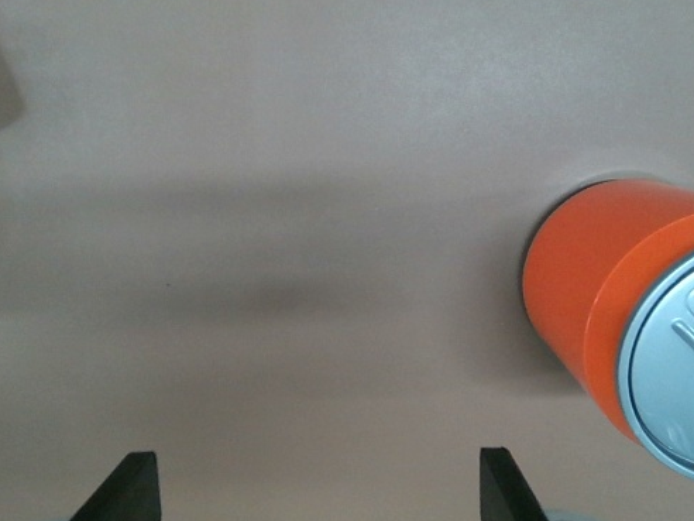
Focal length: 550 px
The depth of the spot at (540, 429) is 22 inches.
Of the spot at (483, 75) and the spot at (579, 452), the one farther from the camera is the spot at (579, 452).
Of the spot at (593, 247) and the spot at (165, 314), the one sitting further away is the spot at (165, 314).
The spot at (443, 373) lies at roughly 22 inches from the camera.
